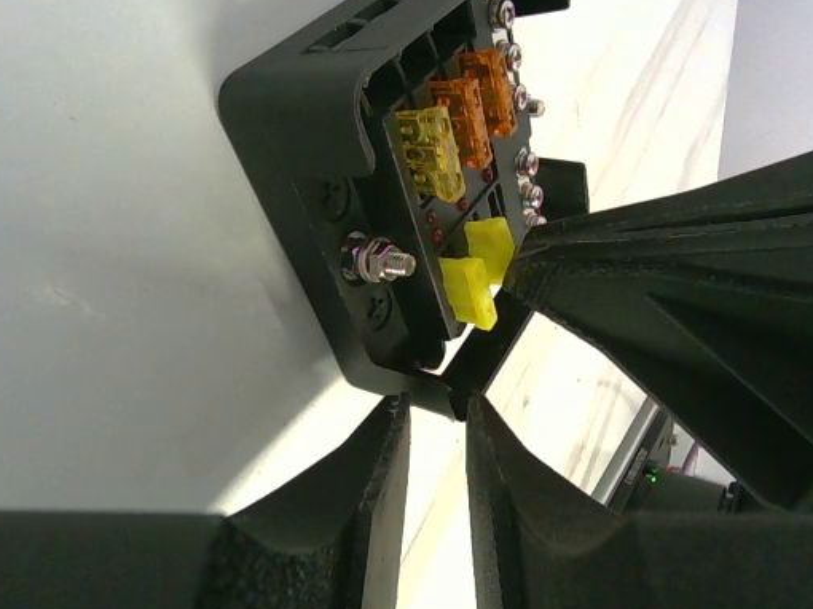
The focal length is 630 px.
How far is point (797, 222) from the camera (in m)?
0.10
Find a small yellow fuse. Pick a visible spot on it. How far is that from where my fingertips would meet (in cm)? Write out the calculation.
Where the fingertips would meet: pixel (410, 401), depth ≈ 15.0 cm
Small yellow fuse: pixel (428, 136), depth ≈ 11.5 cm
Forward = object depth − fingertip depth = 11.5 − 15.0 = -3.5 cm
Right of the fingertips ≈ 0.5 cm
Down from the fingertips ≈ -5.3 cm
Total distance = √(forward² + right² + down²) = √((-3.5)² + 0.5² + (-5.3)²) = 6.4 cm
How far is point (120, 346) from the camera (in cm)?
10.3
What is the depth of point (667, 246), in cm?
11.7
